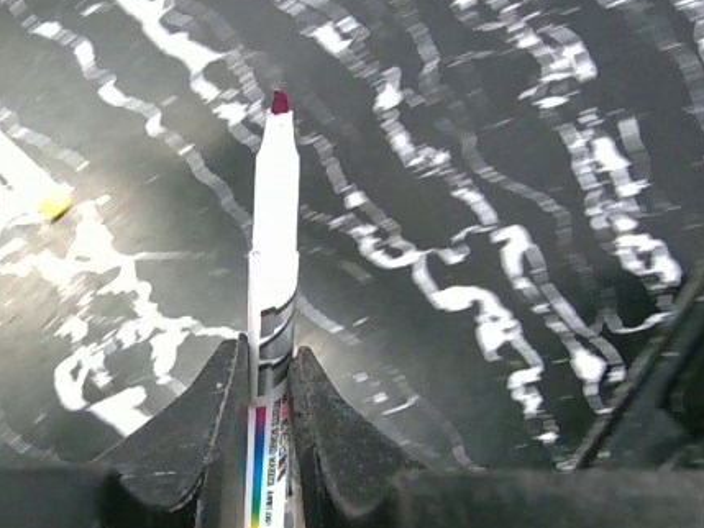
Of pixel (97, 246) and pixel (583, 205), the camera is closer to pixel (97, 246).
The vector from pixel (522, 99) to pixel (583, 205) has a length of 6.7 centimetres.
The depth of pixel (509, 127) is 35.2 centimetres.
